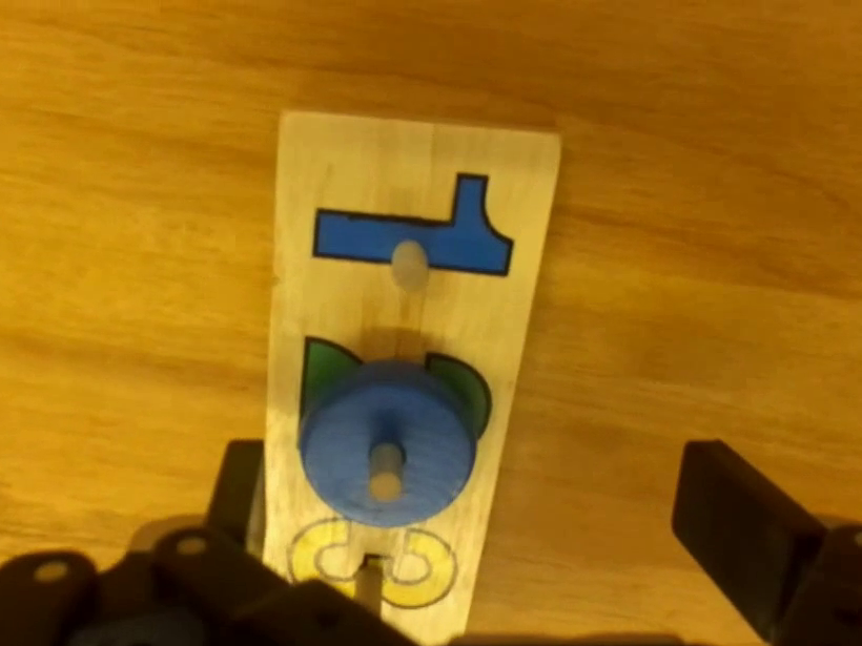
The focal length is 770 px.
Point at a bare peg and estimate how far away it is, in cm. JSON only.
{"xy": [410, 267], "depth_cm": 15.5}
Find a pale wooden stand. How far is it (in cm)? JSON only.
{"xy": [336, 299], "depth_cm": 16.1}
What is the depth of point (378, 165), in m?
0.149
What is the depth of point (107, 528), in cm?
20.4
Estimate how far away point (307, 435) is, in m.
0.161
